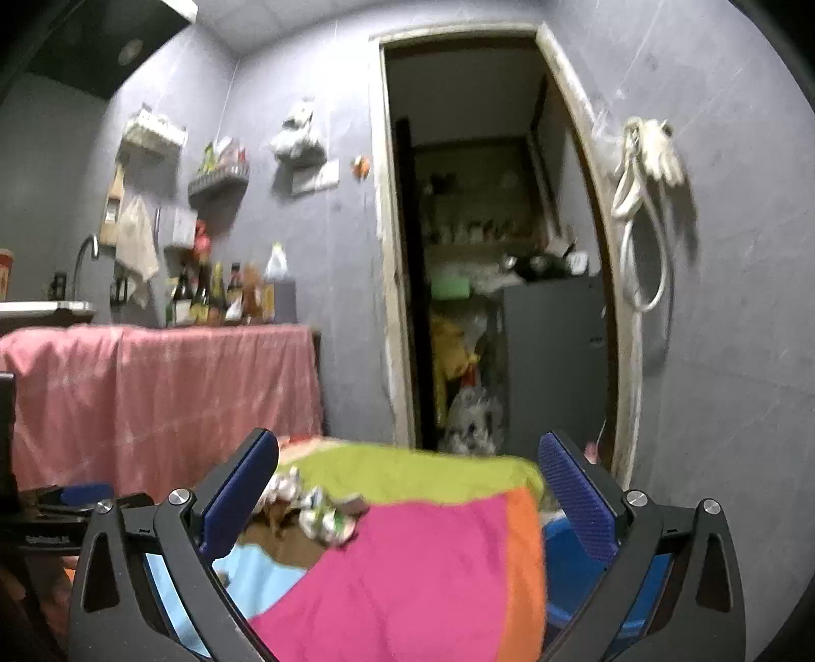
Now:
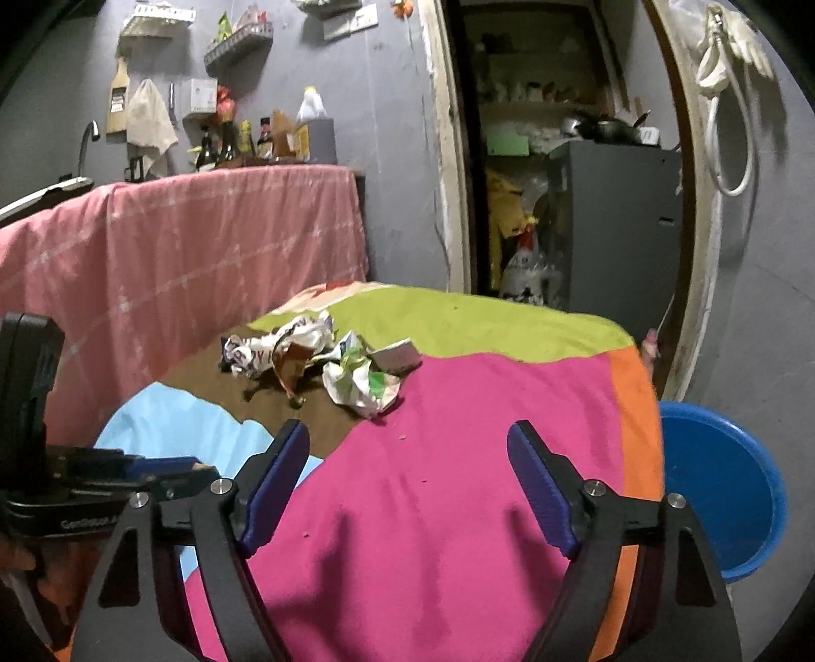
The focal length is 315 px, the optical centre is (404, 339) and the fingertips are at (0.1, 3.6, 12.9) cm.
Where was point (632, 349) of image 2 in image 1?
[526, 485]
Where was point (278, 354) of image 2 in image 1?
[268, 503]
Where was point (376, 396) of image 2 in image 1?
[339, 532]
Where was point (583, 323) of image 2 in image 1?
[493, 471]
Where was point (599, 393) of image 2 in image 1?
[495, 522]
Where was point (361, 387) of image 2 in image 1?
[328, 527]
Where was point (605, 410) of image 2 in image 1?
[498, 534]
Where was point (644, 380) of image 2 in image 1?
[530, 506]
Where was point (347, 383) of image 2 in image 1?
[318, 525]
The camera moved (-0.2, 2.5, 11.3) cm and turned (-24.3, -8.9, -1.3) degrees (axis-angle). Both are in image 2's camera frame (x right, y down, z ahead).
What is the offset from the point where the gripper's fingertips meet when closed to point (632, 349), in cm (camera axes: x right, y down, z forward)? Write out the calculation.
Same point in image 1: (526, 485)
Lens distortion: too large to triangulate
Depth by eye ≈ 19.7 cm
Right of the camera ≈ 17.8 cm
Down from the camera ≈ 0.8 cm
Offset = (right, down, depth) - fingertips = (17.8, 0.8, 19.7) - (0.1, 3.6, 12.9) = (17.7, -2.8, 6.8) cm
Is that point where the fingertips would close? no
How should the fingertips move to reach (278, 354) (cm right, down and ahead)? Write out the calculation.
Same point in image 1: (268, 503)
Lens distortion: too large to triangulate
Depth by eye ≈ 21.8 cm
Right of the camera ≈ -9.2 cm
Down from the camera ≈ 1.1 cm
Offset = (right, down, depth) - fingertips = (-9.2, 1.1, 21.8) - (0.1, 3.6, 12.9) = (-9.3, -2.5, 8.9) cm
Is that point where the fingertips would close? no
